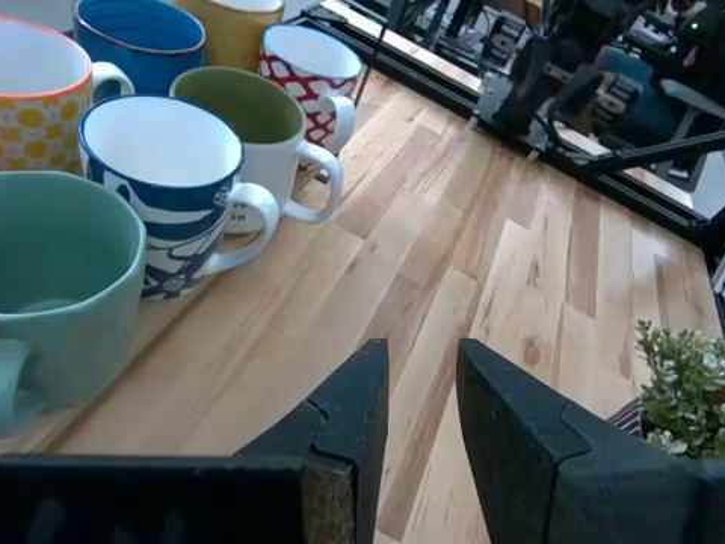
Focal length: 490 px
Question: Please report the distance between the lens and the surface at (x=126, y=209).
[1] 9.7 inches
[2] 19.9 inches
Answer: [1]

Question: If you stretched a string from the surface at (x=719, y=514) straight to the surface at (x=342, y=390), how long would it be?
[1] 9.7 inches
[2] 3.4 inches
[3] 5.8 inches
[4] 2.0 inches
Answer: [4]

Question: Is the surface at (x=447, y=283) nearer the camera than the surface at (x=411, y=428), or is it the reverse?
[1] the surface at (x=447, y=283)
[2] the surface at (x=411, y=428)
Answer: [2]

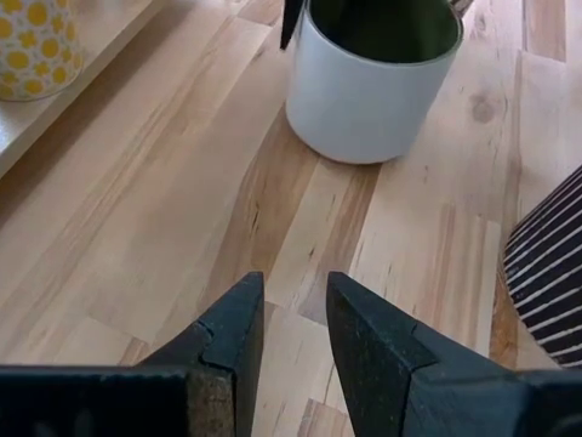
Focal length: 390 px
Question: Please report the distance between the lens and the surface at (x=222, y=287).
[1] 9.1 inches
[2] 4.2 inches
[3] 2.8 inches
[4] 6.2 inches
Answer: [1]

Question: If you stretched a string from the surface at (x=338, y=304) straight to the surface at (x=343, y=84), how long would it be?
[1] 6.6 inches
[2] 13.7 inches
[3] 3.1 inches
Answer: [1]

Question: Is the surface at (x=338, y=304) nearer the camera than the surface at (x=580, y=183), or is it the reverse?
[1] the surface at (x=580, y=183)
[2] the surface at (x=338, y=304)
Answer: [2]

